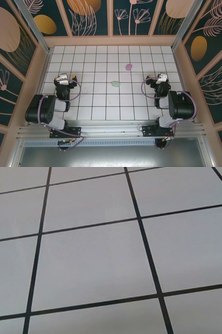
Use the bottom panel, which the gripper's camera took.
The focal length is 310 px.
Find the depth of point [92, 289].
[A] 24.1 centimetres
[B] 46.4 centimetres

A

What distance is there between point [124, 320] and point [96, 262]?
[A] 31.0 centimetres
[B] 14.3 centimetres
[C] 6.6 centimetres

C

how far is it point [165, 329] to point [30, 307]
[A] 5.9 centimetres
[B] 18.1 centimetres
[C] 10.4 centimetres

C

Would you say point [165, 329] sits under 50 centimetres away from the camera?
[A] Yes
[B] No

A

